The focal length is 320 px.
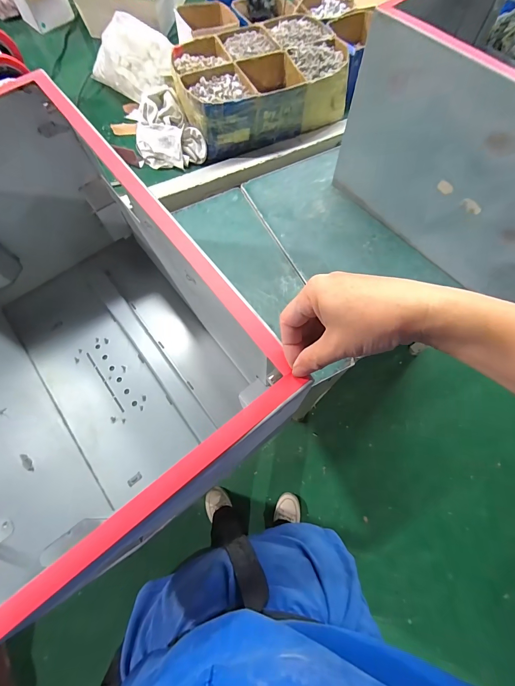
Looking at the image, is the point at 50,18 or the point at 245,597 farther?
the point at 50,18

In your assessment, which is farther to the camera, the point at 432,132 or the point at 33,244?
the point at 33,244

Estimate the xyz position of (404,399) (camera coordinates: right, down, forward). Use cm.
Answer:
(59.1, 22.6, 126.5)

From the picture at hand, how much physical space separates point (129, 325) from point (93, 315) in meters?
0.078

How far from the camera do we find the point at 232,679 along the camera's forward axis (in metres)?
0.195

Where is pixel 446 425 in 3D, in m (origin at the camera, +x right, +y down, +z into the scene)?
(0.744, 0.327, 1.243)

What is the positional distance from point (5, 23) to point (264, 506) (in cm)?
190.1

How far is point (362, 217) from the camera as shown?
72.1cm

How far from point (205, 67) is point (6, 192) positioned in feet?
1.790

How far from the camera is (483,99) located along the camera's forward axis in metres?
0.442

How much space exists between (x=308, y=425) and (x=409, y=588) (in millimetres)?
640

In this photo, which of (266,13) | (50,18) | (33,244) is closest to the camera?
(33,244)

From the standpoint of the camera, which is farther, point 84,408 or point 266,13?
point 266,13

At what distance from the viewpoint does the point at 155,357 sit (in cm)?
59.0

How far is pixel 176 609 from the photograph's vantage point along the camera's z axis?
36.5cm

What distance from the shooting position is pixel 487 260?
22.14 inches

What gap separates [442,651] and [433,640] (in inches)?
1.30

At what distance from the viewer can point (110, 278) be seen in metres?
0.645

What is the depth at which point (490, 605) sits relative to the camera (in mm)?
1010

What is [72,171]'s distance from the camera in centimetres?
52.8

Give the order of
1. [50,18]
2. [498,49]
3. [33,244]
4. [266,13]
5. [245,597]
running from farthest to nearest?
[50,18] → [266,13] → [498,49] → [33,244] → [245,597]

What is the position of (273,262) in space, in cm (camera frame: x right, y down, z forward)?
(3.5, -17.3, 67.4)

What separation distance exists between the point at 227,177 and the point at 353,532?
1.207 meters
